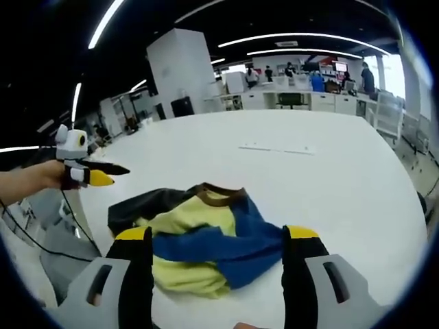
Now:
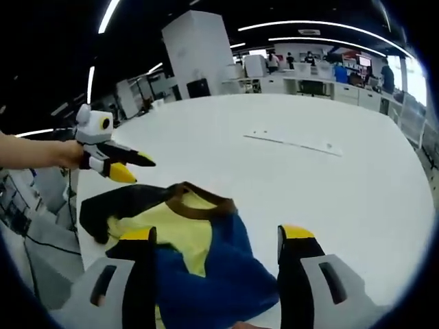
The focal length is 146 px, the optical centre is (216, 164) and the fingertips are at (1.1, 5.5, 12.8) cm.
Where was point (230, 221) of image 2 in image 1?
[246, 203]
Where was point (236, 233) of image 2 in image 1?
[252, 211]
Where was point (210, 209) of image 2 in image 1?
[227, 198]
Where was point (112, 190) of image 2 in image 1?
[140, 195]
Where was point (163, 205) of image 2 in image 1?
[195, 199]
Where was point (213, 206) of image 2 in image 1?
[228, 197]
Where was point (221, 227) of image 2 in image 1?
[239, 208]
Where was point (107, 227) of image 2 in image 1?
[136, 227]
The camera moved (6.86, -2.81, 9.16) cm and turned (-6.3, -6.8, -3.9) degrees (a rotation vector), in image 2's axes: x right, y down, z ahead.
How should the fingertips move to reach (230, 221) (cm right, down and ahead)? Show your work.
Same point in image 1: (246, 203)
Lens distortion: small
Without the rotation = (246, 203) rotated by (6.3, 6.8, 3.9) degrees = (261, 190)
Disparity in x = 261 − 230 = 31 px
Pixels from centre = 261 − 216 = 45 px
Depth = (focal length × move right − pixels from centre × move ahead) / disparity = (146 × 6.86 − 45 × 9.16) / 31 = (1001.56 − 412.2) / 31 = 589.36 / 31 = 19.0 cm
Right of the camera ≈ 1.9 cm
Down from the camera ≈ 7.8 cm
Offset = (right, down, depth) − fingertips = (1.9, 7.8, 19.0) − (1.1, 5.5, 12.8) = (0.8, 2.3, 6.2) cm
Is that point where the fingertips would close? no
